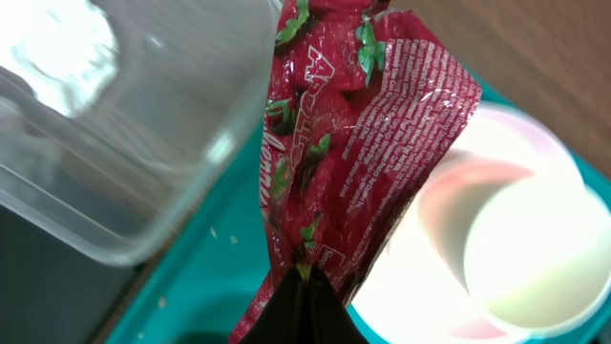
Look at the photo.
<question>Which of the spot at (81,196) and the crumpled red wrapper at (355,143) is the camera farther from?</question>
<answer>the spot at (81,196)</answer>
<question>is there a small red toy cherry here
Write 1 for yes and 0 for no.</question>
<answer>0</answer>
